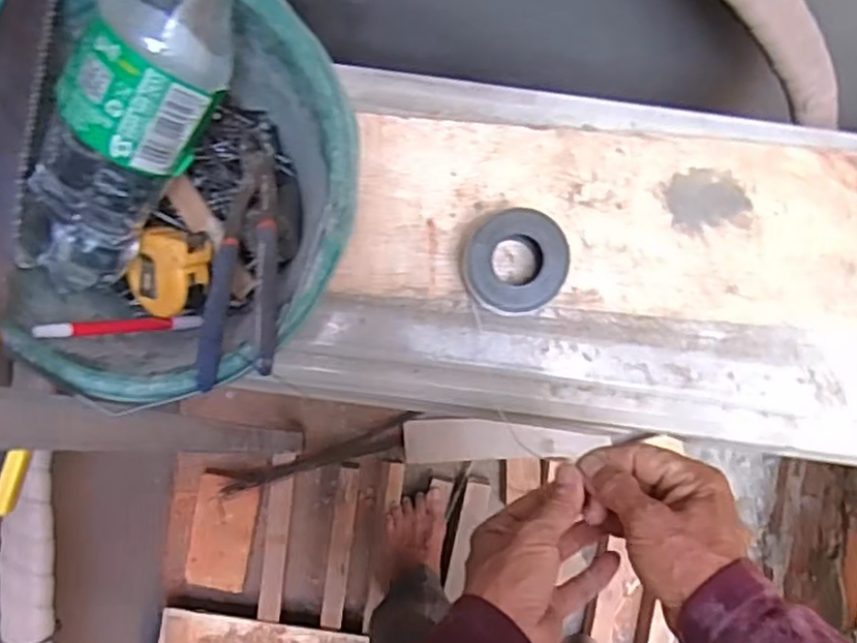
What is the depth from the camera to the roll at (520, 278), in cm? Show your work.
Edges: (459, 260), (570, 260)
True size across the line of sight ≈ 9.4 cm
Size in the image = 570 − 459 = 111 px
Focal length ≈ 730 px
Distance = focal length × true size ÷ size in the image = 730 × 9.4 ÷ 111 = 61.8 cm
